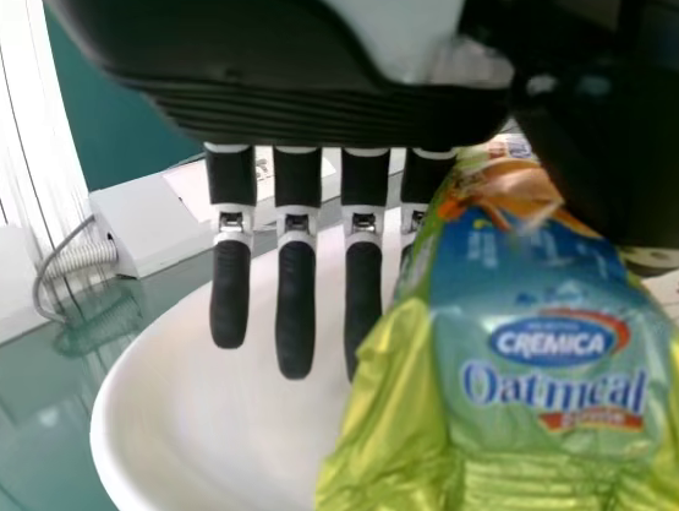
Find the distance between pixel column 153, row 270 and the camera.

Pixel column 153, row 270 sits about 0.415 m away.

Distance from camera: which is greater, pixel column 146, row 417 or pixel column 169, row 257?

It's pixel column 169, row 257.

At what distance from the camera does pixel column 60, row 178 appear?

About 0.421 m.

Work out how far pixel column 82, row 238 is from the camera's viewpoint.

0.425 m or so.

Is distance camera to pixel column 59, row 108 smaller than 0.3 m?

No.

Checking: how far is pixel column 153, row 270 from pixel column 60, row 178?

My estimate is 0.136 m.

What's the distance to pixel column 37, row 113 from the camera position?

Approximately 0.401 m.

